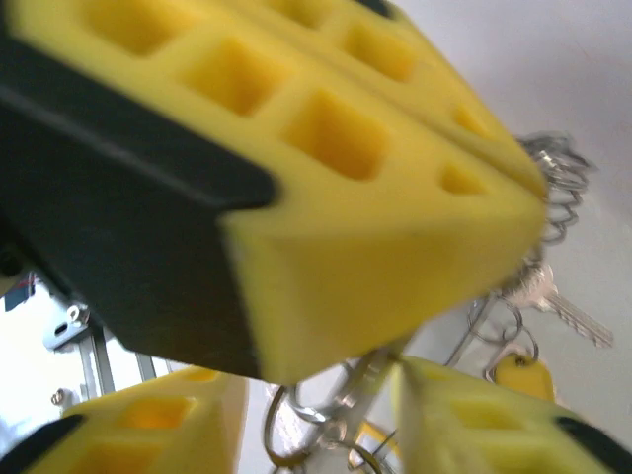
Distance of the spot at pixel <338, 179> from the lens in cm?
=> 3.6
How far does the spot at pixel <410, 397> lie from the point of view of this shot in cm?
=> 7.7
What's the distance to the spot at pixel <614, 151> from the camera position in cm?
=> 19.3
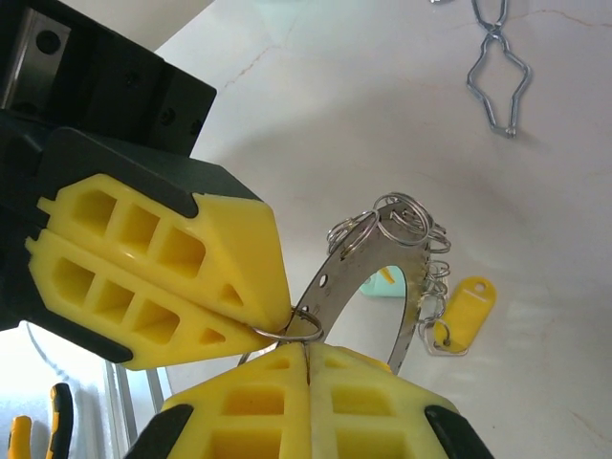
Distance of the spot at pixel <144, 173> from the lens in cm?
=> 8.8
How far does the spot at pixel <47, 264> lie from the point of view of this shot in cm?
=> 9.4
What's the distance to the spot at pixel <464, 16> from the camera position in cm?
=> 32.5
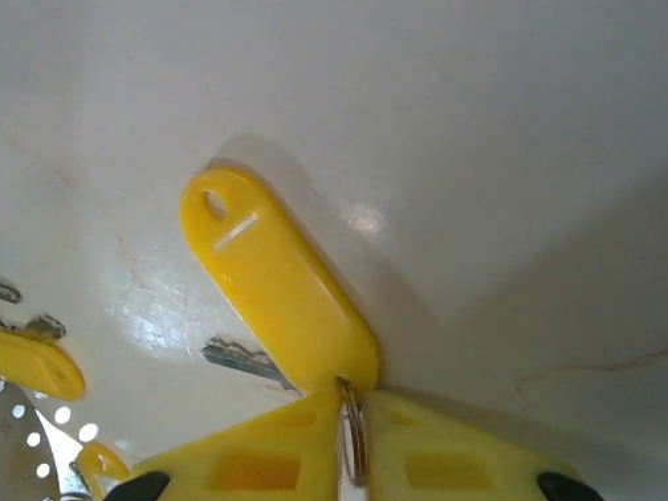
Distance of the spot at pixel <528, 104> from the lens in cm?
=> 6.0
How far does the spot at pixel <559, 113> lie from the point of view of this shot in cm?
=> 5.9
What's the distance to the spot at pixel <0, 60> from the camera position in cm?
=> 10.5
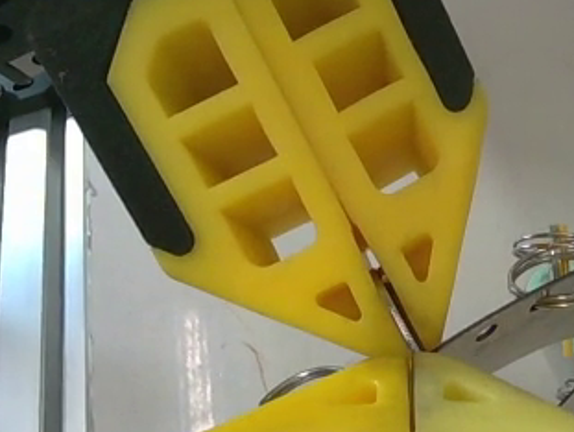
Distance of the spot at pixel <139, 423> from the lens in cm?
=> 28.6
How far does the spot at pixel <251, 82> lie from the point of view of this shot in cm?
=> 9.8
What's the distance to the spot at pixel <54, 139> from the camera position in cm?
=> 36.5
